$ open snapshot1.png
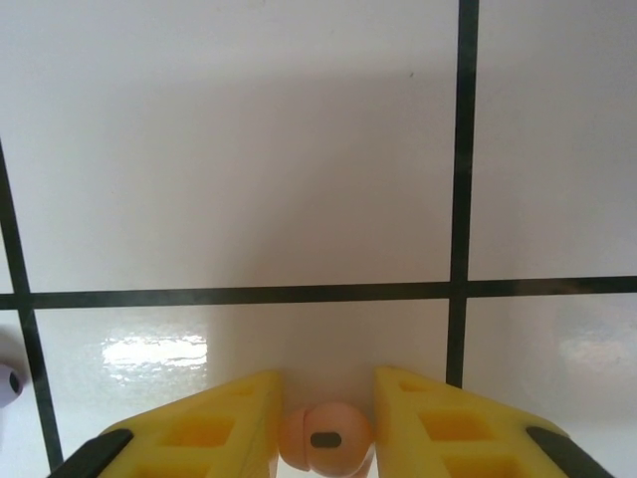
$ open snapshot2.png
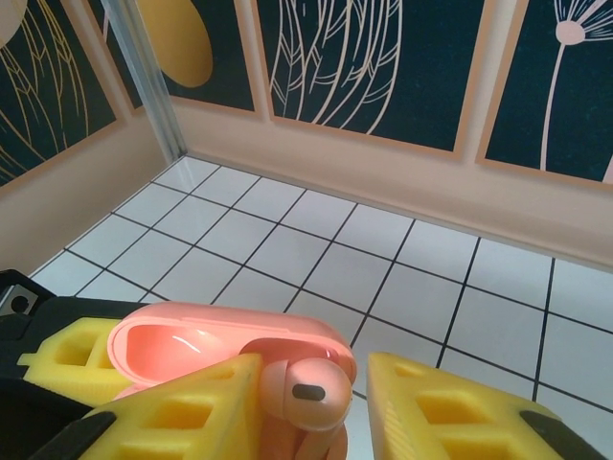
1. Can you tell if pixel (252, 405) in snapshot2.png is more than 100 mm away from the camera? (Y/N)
N
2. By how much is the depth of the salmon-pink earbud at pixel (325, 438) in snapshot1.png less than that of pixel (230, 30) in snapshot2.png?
505 mm
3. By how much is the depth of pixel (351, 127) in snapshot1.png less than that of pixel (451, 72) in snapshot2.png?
390 mm
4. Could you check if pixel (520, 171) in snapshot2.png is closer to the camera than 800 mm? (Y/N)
Y
